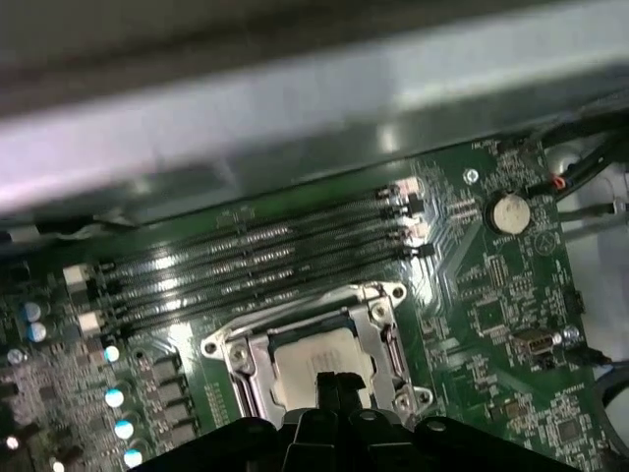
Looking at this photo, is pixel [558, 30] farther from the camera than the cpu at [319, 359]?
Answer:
No.
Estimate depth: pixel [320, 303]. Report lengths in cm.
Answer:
Roughly 18.7 cm.
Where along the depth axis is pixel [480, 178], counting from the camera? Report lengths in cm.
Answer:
Roughly 19.8 cm.
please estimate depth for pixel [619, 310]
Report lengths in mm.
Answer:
Roughly 226 mm.
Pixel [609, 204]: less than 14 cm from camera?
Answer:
No.
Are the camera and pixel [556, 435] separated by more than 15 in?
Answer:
No.
